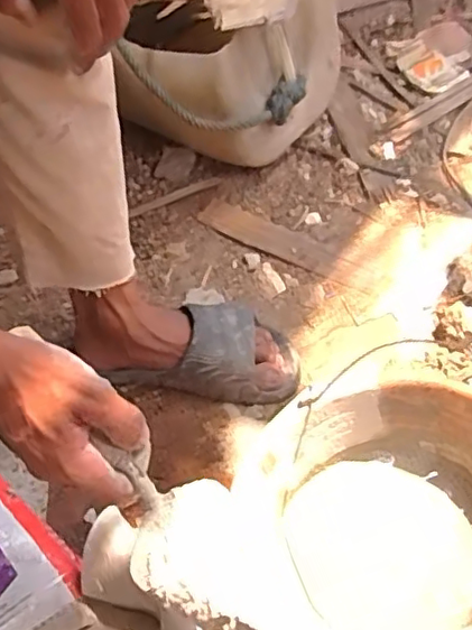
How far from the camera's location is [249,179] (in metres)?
0.987

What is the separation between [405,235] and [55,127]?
51.4 cm

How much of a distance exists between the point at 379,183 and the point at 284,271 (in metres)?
0.214

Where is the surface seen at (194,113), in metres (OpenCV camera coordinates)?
(-0.052, -0.249, 0.860)

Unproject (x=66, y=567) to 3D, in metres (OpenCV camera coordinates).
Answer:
(-0.156, 0.233, 0.588)

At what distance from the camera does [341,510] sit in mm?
589

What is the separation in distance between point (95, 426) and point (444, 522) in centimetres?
33.8

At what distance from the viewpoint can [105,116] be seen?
59.0 cm

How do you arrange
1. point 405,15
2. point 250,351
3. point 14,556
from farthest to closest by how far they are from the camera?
1. point 405,15
2. point 250,351
3. point 14,556

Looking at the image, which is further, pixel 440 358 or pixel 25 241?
pixel 440 358

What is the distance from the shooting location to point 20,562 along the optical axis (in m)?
0.568

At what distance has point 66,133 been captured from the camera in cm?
58.0

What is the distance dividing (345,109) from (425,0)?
29.9 cm

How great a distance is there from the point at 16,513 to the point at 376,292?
19.80 inches

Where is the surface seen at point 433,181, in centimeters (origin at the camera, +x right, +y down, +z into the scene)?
(28.3, -19.0, 98.0)

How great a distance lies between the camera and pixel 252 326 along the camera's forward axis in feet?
2.568

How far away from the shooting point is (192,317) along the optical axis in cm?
76.2

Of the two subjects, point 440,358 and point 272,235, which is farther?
point 272,235

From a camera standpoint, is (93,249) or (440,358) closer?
(93,249)

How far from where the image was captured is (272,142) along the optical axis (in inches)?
36.56

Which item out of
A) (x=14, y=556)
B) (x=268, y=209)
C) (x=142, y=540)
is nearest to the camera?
(x=142, y=540)

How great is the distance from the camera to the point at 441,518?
22.71 inches

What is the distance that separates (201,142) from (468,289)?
0.413 m
